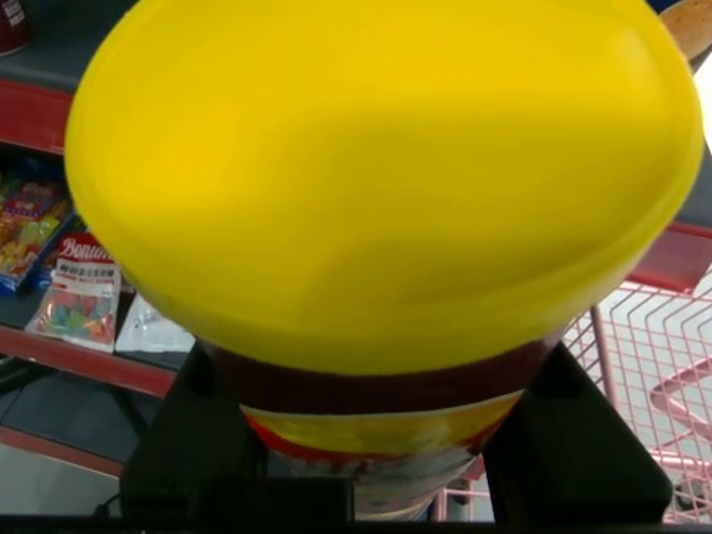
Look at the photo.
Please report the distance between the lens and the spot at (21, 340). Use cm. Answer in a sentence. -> The estimated depth of the spot at (21, 340) from the camera is 63.8 cm.
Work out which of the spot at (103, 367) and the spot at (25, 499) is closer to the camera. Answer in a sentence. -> Of the spot at (103, 367) and the spot at (25, 499), the lower depth value goes to the spot at (103, 367).
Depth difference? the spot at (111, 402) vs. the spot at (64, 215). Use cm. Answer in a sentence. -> Seen from the camera, the spot at (111, 402) lies further off than the spot at (64, 215) by about 25.0 cm.
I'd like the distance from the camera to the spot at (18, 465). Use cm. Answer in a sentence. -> The distance between the lens and the spot at (18, 465) is 95.4 cm.
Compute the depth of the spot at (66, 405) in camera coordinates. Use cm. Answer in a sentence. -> The range from the camera to the spot at (66, 405) is 96.4 cm.
